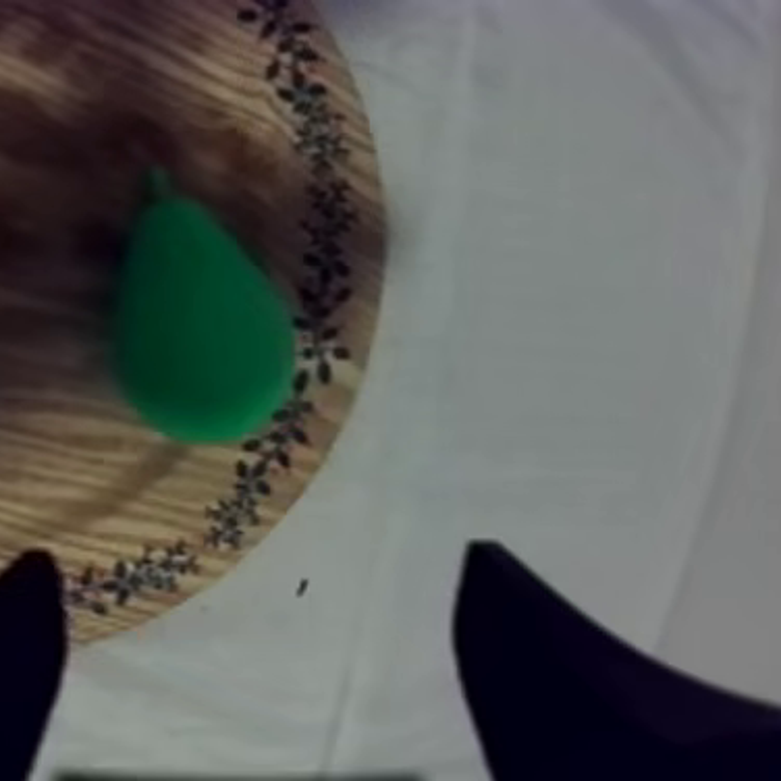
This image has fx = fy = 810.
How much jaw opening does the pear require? 2.1 inches.
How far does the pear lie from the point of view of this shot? 9.6 inches.
